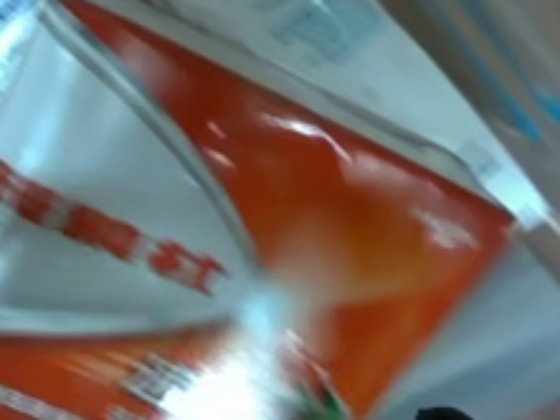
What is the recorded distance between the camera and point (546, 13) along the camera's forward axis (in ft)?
0.71

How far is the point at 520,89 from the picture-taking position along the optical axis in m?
0.22

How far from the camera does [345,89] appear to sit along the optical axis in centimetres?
13.8

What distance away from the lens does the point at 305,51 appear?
0.14 meters

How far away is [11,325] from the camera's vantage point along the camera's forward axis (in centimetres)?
12.4

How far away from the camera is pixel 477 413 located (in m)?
0.26
